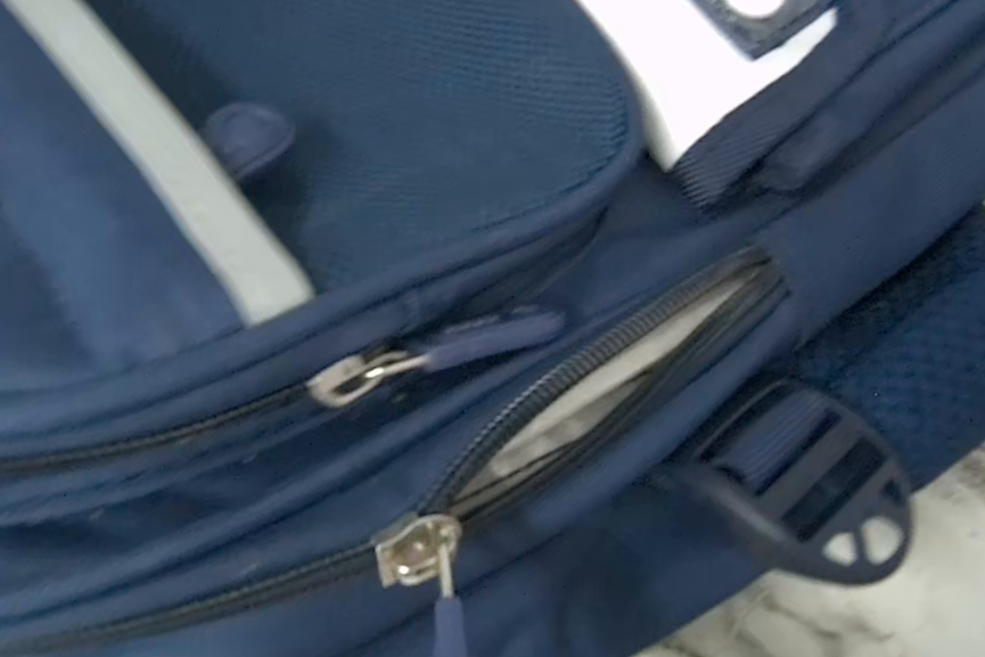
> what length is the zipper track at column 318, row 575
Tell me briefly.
close to 7.6 cm
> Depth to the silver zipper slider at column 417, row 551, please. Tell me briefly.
That's 11.5 cm.
